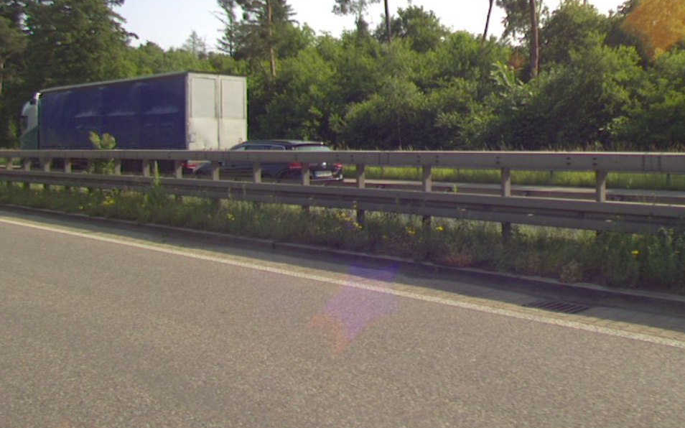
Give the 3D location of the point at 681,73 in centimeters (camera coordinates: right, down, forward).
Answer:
(1730, -687, 3448)

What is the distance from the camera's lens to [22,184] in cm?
1966

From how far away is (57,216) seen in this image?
1566cm

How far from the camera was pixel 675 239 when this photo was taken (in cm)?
662

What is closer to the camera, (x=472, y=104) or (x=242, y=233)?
(x=242, y=233)

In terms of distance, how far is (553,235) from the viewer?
8238mm

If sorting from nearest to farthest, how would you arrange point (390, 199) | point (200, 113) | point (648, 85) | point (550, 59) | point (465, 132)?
point (390, 199), point (200, 113), point (648, 85), point (465, 132), point (550, 59)

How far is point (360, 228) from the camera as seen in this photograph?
979cm

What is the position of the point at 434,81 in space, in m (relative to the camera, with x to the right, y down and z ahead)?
(6.18, -8.62, 47.15)

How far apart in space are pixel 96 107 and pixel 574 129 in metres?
22.4

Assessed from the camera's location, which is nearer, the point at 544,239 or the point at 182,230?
the point at 544,239

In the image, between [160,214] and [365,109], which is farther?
[365,109]

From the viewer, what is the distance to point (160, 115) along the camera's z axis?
2792 cm

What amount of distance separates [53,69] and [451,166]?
81512mm

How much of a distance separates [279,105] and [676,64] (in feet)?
69.3

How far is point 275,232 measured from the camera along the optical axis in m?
10.7

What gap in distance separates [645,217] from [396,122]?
3667 centimetres

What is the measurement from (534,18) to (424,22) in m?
27.7

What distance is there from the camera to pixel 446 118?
42098 mm

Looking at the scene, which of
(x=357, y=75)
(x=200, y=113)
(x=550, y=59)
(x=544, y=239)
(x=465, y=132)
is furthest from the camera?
(x=357, y=75)

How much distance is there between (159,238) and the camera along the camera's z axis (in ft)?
40.5

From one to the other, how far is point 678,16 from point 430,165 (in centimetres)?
4009

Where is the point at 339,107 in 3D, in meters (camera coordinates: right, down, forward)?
(-0.16, -7.67, 53.08)
